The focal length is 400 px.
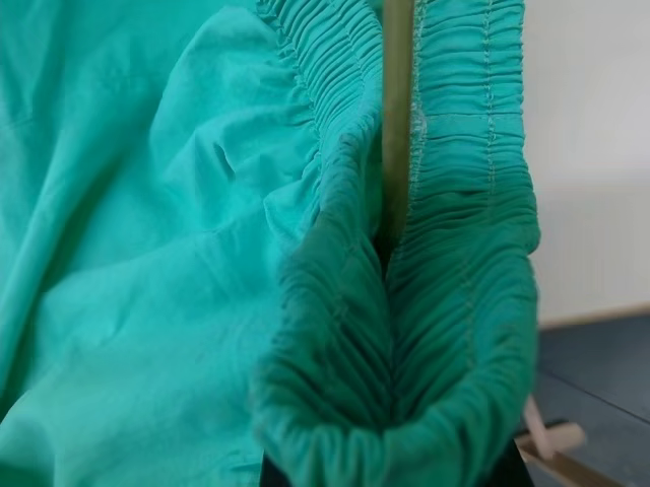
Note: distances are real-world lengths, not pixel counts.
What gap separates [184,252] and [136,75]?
69 millimetres

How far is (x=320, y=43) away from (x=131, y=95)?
0.073m

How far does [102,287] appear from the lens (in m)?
0.135

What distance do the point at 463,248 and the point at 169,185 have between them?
0.101 m

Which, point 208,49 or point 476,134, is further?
point 208,49

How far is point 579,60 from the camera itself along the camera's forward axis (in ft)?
0.724

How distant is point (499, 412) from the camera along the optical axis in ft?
0.202

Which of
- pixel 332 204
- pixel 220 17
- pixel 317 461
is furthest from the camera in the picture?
pixel 220 17

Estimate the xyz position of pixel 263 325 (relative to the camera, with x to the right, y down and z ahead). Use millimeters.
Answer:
(-16, 23, 112)

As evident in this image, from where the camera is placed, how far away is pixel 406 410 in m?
0.072

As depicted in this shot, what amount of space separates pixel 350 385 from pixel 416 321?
19 mm

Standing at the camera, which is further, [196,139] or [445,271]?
[196,139]

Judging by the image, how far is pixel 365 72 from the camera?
0.351ft

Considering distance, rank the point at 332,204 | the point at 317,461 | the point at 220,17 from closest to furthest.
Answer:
1. the point at 317,461
2. the point at 332,204
3. the point at 220,17

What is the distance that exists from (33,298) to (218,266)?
7.5 centimetres

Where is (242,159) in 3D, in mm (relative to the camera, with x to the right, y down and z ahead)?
(-24, -26, 126)

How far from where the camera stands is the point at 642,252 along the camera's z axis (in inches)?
8.38

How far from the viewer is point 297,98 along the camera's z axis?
0.126m

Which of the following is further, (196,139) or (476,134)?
(196,139)

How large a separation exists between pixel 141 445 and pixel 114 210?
79mm

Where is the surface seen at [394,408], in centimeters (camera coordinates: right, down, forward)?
(1.4, 3.0, 7.3)

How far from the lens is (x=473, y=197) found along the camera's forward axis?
8.9cm

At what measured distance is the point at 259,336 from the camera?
0.363 ft
